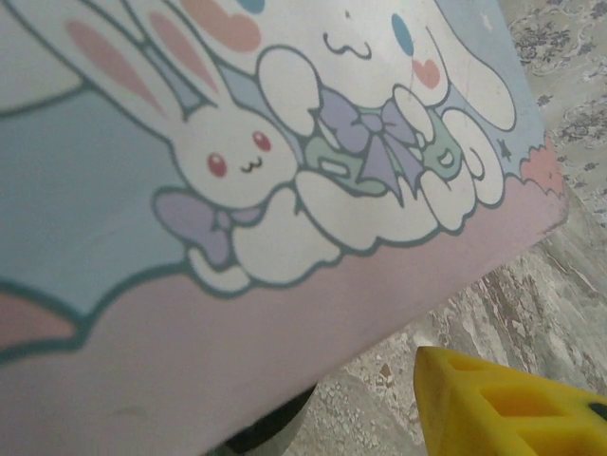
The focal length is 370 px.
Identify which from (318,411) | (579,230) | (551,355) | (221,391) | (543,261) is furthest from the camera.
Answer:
(579,230)

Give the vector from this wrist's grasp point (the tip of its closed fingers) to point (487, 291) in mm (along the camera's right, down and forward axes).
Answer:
(103, 1, 123)

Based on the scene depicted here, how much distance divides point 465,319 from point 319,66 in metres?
0.178

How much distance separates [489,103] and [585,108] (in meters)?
0.367

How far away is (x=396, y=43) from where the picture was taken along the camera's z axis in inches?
2.54

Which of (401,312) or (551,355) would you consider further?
(551,355)

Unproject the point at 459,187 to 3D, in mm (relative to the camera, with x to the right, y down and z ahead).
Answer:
(27, -7, 66)

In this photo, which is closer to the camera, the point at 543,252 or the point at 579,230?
the point at 543,252

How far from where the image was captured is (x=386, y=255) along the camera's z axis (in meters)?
0.050

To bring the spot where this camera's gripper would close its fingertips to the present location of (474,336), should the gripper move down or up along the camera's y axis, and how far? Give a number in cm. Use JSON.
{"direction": "down", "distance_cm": 2.2}

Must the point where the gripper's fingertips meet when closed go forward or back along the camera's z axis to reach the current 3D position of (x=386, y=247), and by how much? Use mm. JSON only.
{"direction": "back", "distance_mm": 43}

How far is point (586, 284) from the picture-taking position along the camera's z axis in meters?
0.340

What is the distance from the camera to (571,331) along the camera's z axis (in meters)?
0.284

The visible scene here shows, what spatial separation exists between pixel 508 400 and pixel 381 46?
0.219ft

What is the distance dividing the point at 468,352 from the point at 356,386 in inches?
3.20

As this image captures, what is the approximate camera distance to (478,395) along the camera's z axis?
0.208 ft

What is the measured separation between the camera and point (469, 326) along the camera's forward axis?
0.194 meters

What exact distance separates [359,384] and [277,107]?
0.391 ft

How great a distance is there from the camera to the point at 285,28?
0.047m

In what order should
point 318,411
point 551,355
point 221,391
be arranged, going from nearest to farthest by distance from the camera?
point 221,391 → point 318,411 → point 551,355

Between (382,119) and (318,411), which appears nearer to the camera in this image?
(382,119)

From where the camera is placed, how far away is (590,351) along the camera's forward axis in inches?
11.70

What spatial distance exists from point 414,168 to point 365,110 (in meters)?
0.012

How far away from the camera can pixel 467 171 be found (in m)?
0.070

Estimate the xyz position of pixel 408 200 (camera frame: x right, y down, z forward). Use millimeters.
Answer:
(15, -4, 55)

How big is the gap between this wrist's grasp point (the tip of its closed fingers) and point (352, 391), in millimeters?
49

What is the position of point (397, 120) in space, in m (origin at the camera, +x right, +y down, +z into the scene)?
(0.014, -0.017, 0.059)
